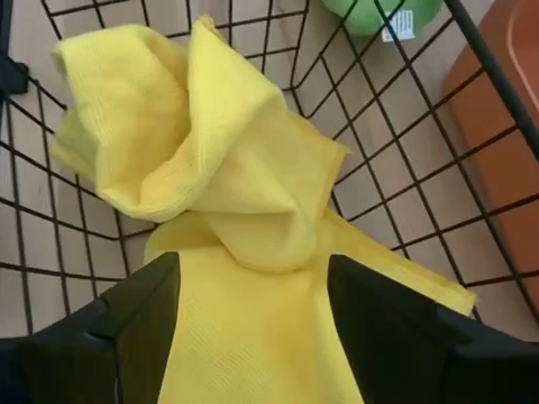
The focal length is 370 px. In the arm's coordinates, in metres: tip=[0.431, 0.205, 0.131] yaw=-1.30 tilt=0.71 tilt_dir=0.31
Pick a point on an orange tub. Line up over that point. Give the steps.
Orange tub: at (529, 27)
Where the gripper would land: (249, 295)
Offset right in the image ≈ 0.219 m
Offset up in the image ≈ 0.201 m
Image right, in the arm's axes = (cos(yaw), sin(yaw)) = (cos(-1.30), sin(-1.30)) = (0.267, -0.964)
Image up, in the arm's axes = (-sin(yaw), cos(yaw)) = (0.964, 0.267)
Move = offset right · image right + offset up · image up = 0.219 · (0.267, -0.964) + 0.201 · (0.964, 0.267) = (0.252, -0.157) m
New position = tip + move = (0.431, 0.205) + (0.252, -0.157) = (0.683, 0.048) m
Distance to move = √(0.252² + (-0.157)²) = 0.297 m
Lined up before moving (within 0.02 m)? 0.297 ≥ 0.02, so no
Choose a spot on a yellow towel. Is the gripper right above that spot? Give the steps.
Yellow towel: at (145, 150)
Where the gripper would land: (249, 295)
Offset right in the image ≈ -0.050 m
Offset up in the image ≈ 0.065 m
Image right, in the arm's axes = (cos(yaw), sin(yaw)) = (cos(-1.30), sin(-1.30)) = (0.267, -0.964)
Image up, in the arm's axes = (-sin(yaw), cos(yaw)) = (0.964, 0.267)
Move = offset right · image right + offset up · image up = -0.050 · (0.267, -0.964) + 0.065 · (0.964, 0.267) = (0.049, 0.066) m
New position = tip + move = (0.431, 0.205) + (0.049, 0.066) = (0.480, 0.271) m
Distance to move = √(0.049² + 0.066²) = 0.082 m
Lined up (within 0.02 m)? 0.082 ≥ 0.02, so no
